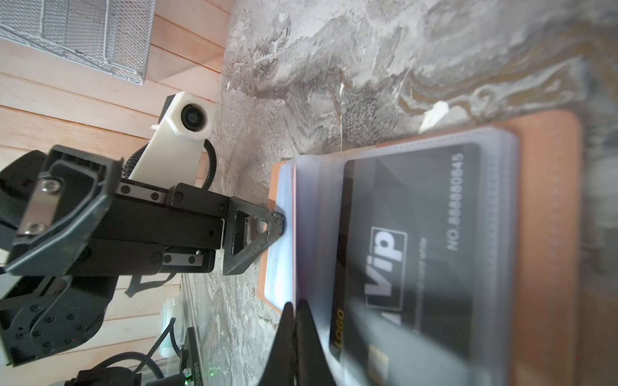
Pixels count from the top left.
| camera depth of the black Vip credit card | 7.9 cm |
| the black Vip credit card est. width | 5.3 cm |
